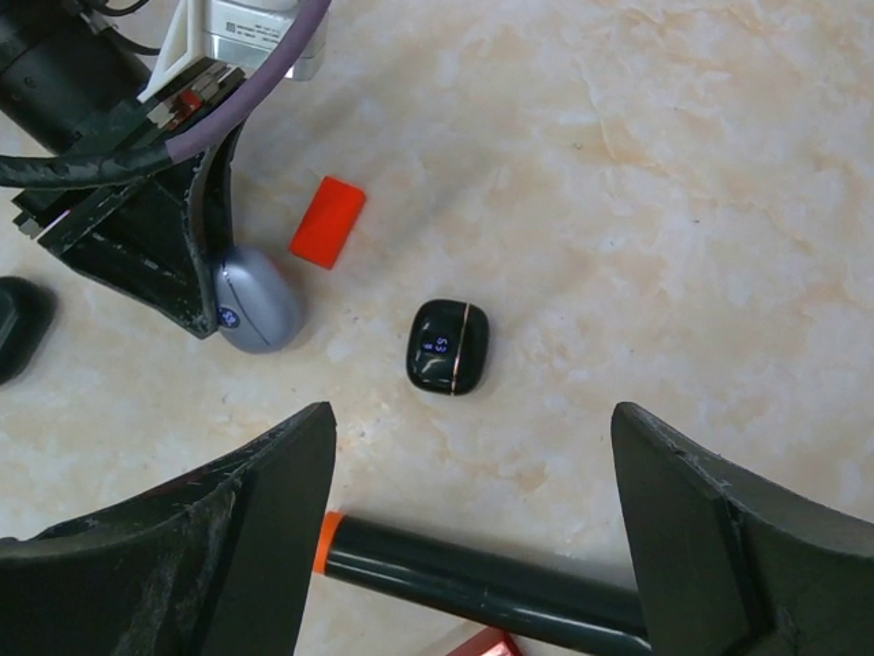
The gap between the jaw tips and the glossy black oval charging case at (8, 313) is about 31.9cm.
